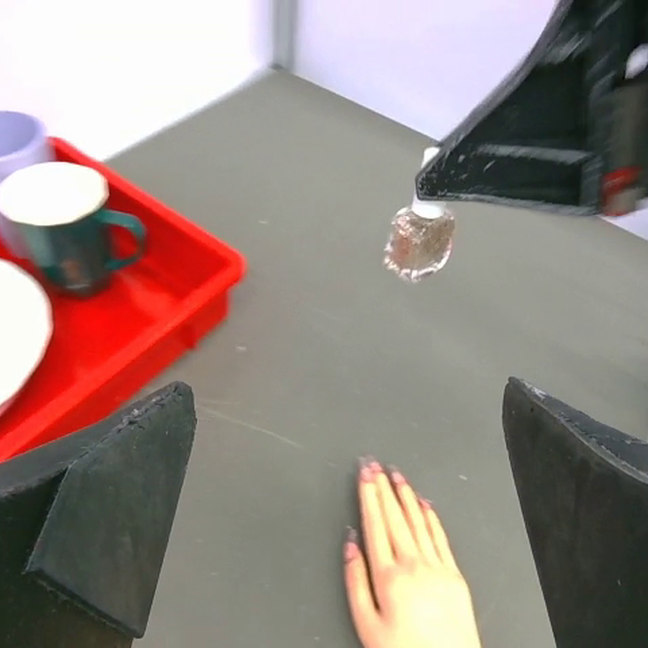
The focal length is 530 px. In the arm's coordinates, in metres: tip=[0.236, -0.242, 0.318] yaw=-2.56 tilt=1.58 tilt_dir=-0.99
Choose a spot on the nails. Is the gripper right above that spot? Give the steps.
Nails: pixel (371, 466)
Where the gripper would land: (305, 624)
Error right in the image ~ 0.050 m
Error up in the image ~ 0.118 m
Image right, in the arm's axes = (cos(yaw), sin(yaw)) = (cos(-2.56), sin(-2.56)) = (-0.836, -0.549)
Image up, in the arm's axes = (-sin(yaw), cos(yaw)) = (0.549, -0.836)
Move = error right * image right + error up * image up = 0.050 * (-0.836, -0.549) + 0.118 * (0.549, -0.836) = (0.023, -0.126) m
New position = tip + move = (0.236, -0.242) + (0.023, -0.126) = (0.259, -0.368) m
Length of the move = sqrt(0.023**2 + (-0.126)**2) = 0.128 m
Lined up (within 0.02 m)? 0.128 >= 0.02, so no
